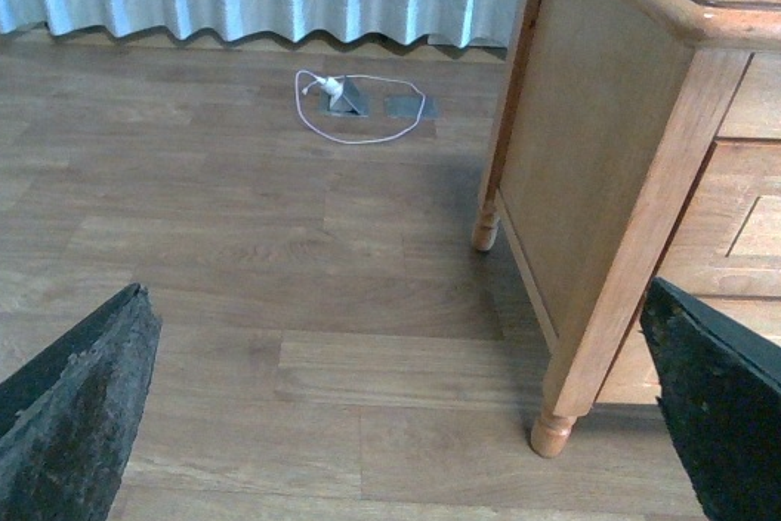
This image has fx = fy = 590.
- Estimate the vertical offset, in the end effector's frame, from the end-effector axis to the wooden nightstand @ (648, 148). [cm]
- Move the gripper 12.3 centimetres down.
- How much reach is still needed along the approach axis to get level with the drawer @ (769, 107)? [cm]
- 29.7 centimetres or so.
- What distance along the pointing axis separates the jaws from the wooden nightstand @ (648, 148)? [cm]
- 31.2 centimetres from the fingertips.
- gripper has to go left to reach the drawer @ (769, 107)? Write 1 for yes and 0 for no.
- 0
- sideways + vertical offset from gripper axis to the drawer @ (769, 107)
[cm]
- Shift 29.0 centimetres to the right and 8.4 centimetres down.
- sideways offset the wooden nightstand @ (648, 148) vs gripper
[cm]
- 22.3 centimetres to the right or so.
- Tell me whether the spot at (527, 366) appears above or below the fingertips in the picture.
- In the picture, the spot at (527, 366) is below the fingertips.
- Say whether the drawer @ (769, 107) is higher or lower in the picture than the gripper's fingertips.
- The drawer @ (769, 107) is higher in the picture.
